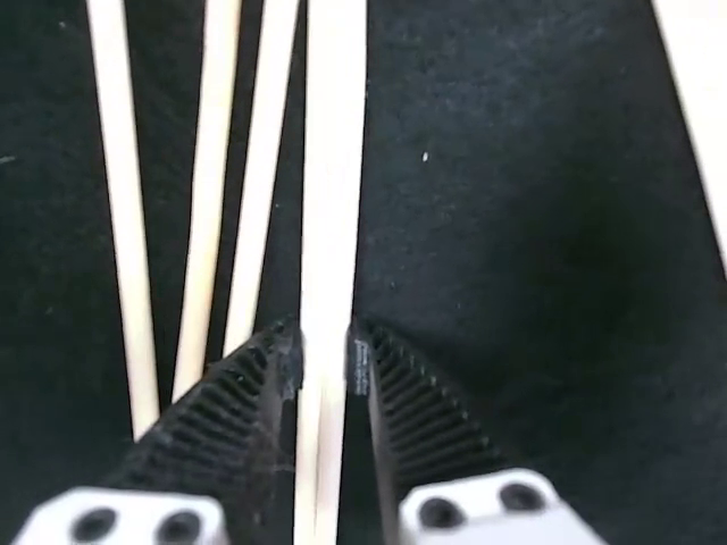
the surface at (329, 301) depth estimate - 11.4 cm.
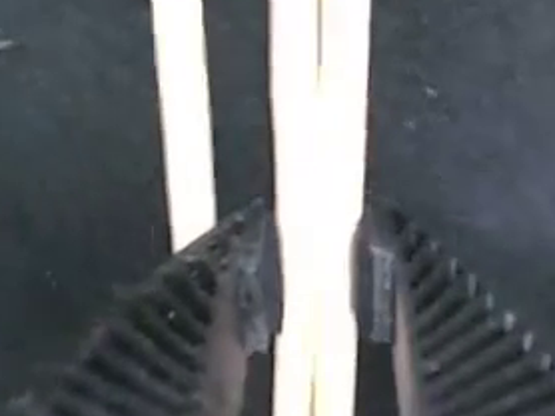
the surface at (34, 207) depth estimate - 12.2 cm.
